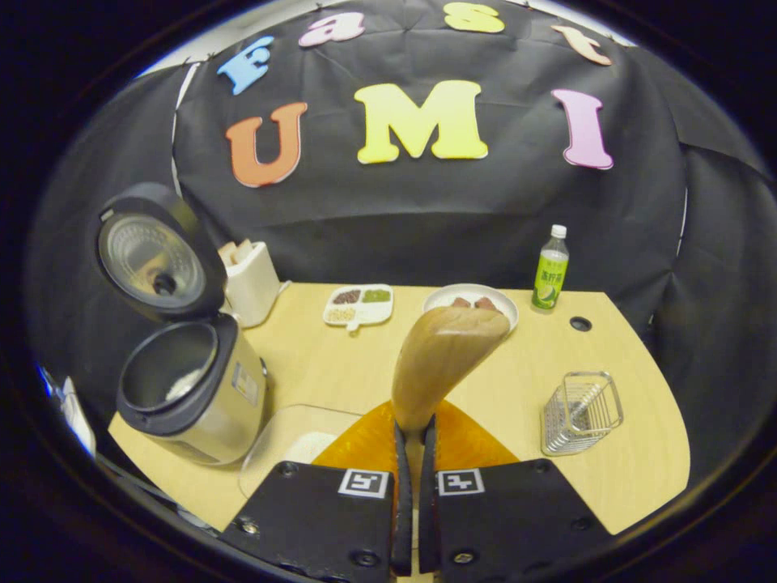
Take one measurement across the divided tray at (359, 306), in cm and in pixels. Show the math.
True size ~ 16.1 cm
Edges: (324, 309), (393, 306)
Size in the image = sqrt((393 - 324)**2 + (309 - 306)**2) = 69 px
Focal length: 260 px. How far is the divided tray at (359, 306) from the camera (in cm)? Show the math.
Distance = focal length * true size / size in the image = 260 * 16.1 / 69 = 60.7 cm
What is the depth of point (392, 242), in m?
0.72
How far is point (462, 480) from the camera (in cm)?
5.8
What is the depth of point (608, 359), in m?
0.37
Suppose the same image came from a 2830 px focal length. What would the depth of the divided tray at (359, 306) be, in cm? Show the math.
Distance = focal length * true size / size in the image = 2830 * 16.1 / 69 = 660.3 cm
